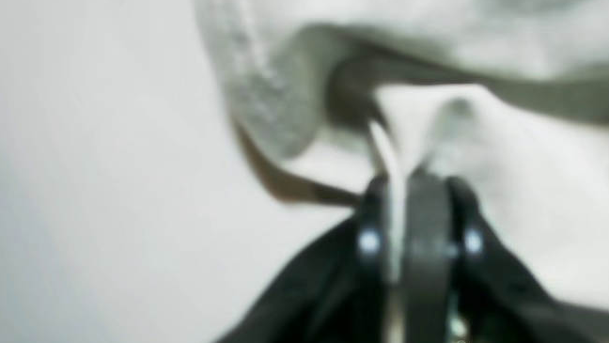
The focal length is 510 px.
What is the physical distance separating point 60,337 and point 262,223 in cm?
7.4

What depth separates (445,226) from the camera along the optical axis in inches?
3.74

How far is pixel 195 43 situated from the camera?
0.13m

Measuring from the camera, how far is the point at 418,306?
0.298ft

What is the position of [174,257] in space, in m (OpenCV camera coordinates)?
(-0.033, 0.023, 0.141)

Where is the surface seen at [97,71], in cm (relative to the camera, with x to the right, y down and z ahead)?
(-5.1, -2.4, 14.6)

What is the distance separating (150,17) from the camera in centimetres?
13.9

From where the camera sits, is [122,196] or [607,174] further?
[122,196]

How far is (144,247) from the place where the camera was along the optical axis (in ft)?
0.47

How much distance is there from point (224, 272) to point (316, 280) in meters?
0.05

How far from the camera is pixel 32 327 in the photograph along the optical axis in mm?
162

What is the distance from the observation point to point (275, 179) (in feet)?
0.42

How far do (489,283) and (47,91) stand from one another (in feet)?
0.41

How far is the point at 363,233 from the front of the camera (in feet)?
0.32

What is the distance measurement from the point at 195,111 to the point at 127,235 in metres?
0.04

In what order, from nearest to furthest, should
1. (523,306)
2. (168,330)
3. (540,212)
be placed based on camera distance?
(523,306) → (540,212) → (168,330)

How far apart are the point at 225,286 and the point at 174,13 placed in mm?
67

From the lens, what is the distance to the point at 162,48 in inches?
5.44

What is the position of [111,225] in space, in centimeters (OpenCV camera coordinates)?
(-5.0, 1.5, 14.8)

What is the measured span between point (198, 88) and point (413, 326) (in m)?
0.08

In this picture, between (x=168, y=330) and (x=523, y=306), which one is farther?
(x=168, y=330)

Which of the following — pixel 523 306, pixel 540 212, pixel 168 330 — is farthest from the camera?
pixel 168 330
